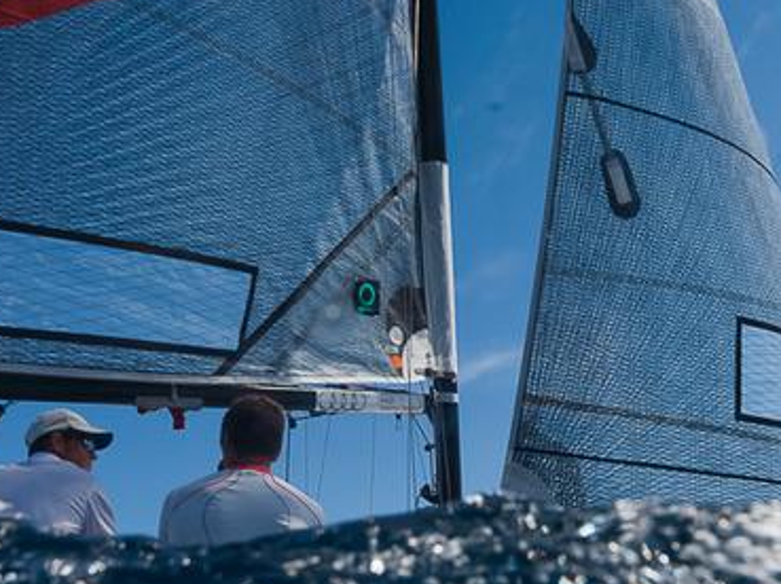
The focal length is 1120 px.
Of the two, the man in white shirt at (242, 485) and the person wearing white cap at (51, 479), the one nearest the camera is the man in white shirt.
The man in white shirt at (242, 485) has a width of 0.39 metres.
